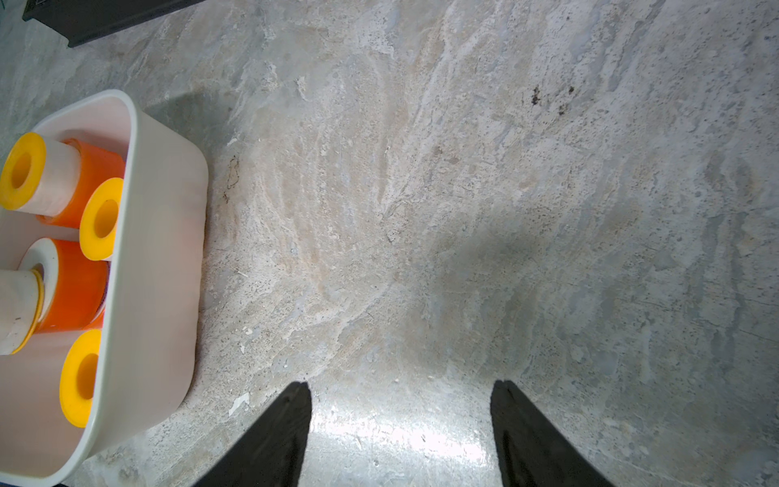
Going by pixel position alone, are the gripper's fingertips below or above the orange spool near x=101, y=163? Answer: below
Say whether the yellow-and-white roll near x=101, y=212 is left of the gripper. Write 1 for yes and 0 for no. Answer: 1
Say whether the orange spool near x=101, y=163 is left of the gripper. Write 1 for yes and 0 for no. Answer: 1
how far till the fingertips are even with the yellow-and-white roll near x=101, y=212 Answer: 12.8 centimeters
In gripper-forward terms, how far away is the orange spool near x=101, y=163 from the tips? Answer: 15.8 centimeters
